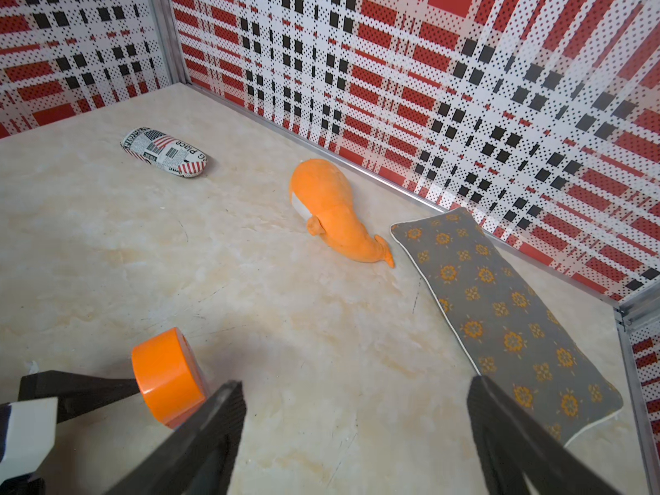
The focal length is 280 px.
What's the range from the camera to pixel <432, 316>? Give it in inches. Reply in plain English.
It's about 17.0 inches away.
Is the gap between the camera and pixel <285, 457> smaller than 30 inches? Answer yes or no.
yes
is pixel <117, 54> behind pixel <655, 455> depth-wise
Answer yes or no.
yes
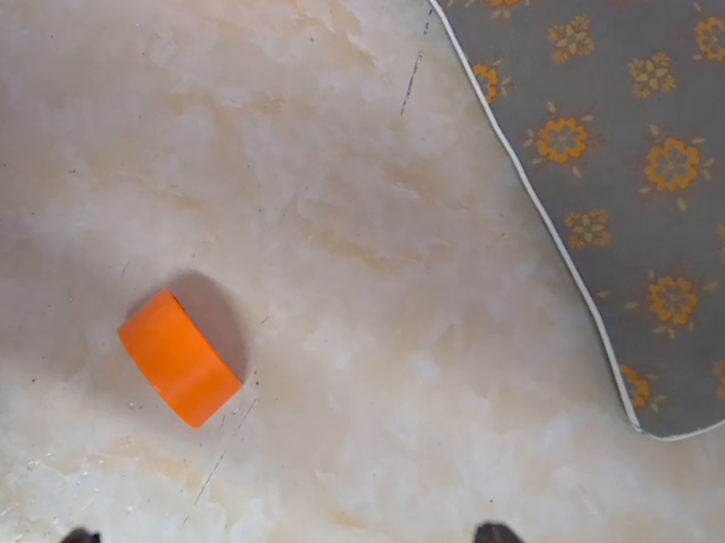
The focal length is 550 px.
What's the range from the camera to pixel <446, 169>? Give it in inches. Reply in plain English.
It's about 13.1 inches away.
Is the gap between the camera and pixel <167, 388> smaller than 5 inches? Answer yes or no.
no
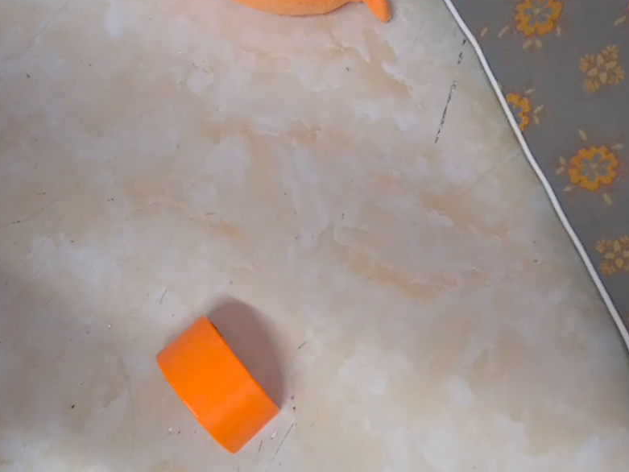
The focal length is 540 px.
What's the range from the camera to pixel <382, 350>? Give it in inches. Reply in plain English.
It's about 11.7 inches away.
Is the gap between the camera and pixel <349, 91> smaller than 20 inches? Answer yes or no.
yes
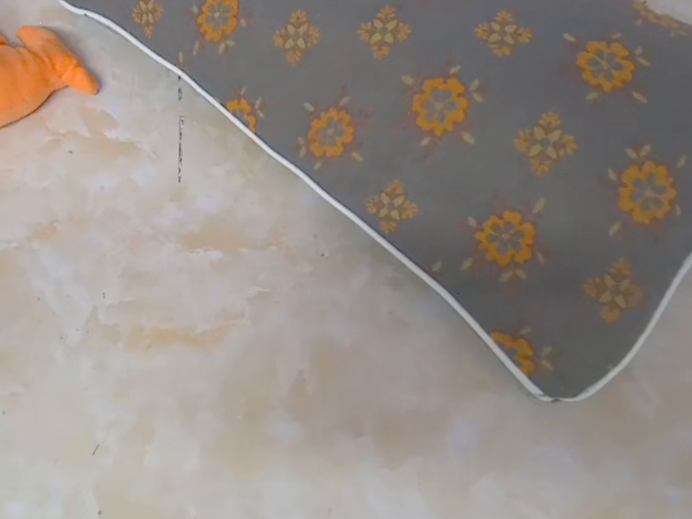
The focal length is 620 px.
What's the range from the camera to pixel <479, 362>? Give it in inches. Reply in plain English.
It's about 12.0 inches away.
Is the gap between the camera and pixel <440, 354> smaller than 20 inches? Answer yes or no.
yes
